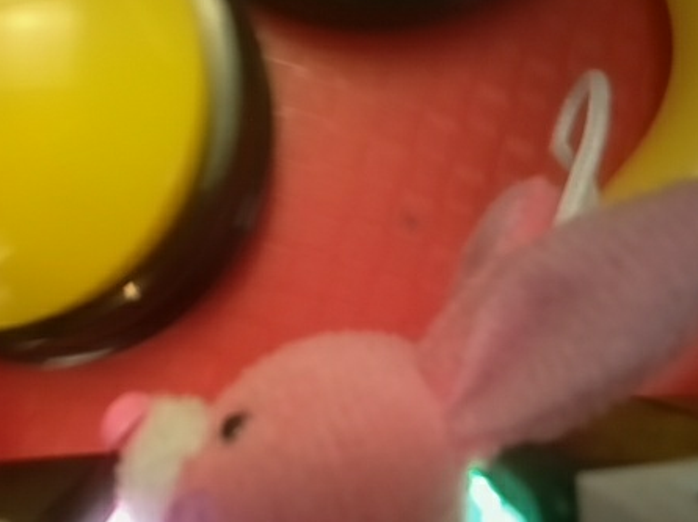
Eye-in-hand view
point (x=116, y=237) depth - 7.0 centimeters.
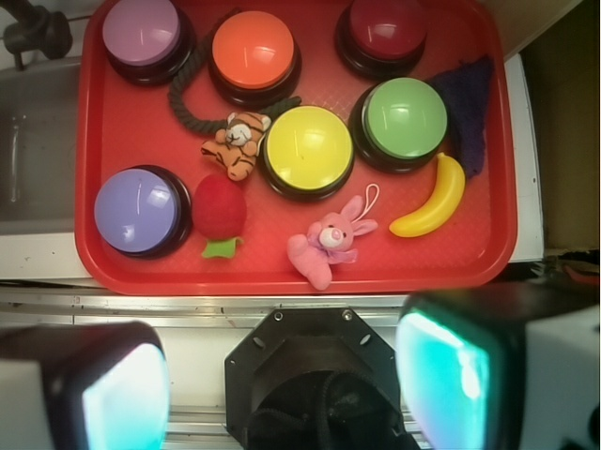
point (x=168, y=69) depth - 27.5 centimeters.
